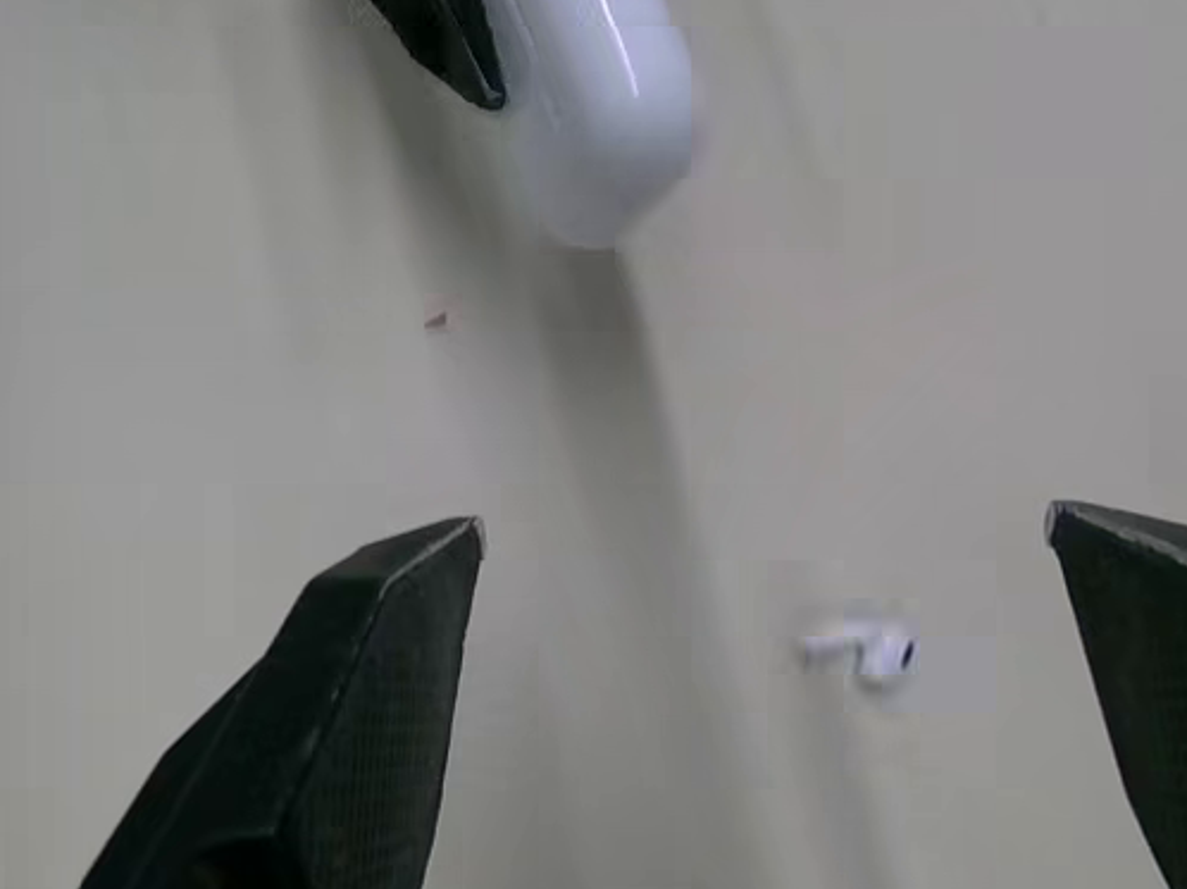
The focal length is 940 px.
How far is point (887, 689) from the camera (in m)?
0.243
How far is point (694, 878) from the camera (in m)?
0.218
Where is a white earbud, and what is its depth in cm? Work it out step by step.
Position in the image: (878, 637)
Edge pixels: (820, 627), (913, 664)
Apparent span = sqrt((913 - 820)^2 + (664 - 627)^2) = 100 px
Physical span: about 2.7 cm
Depth = focal length * physical span / apparent span = 940 * 2.7 / 100 = 25.4 cm
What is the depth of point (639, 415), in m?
0.245
